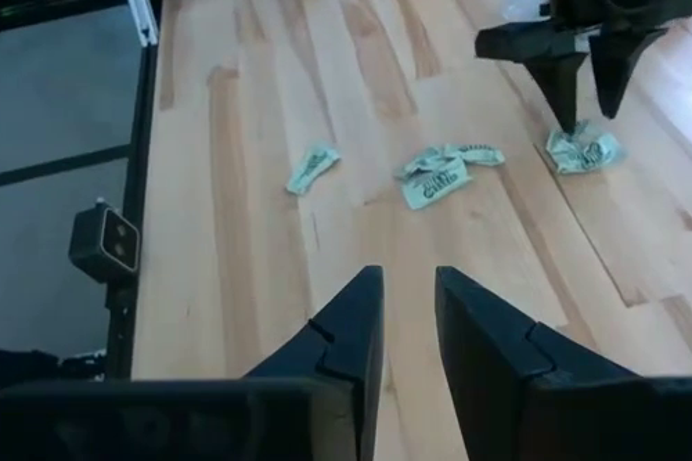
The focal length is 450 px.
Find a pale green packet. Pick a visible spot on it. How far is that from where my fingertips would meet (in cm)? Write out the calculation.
Where the fingertips would meet: pixel (419, 289), depth: about 10.9 cm
Pale green packet: pixel (320, 155), depth: about 42.6 cm
Ahead = object depth - fingertip depth = 42.6 - 10.9 = 31.7 cm
Right of the fingertips: about -6.2 cm
Down from the fingertips: about -7.2 cm
Distance = sqrt(ahead^2 + right^2 + down^2) = sqrt(31.7^2 + (-6.2)^2 + (-7.2)^2) = 33.1 cm
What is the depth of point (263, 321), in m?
0.34
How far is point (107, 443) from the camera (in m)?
0.03
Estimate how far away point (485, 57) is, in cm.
34.6
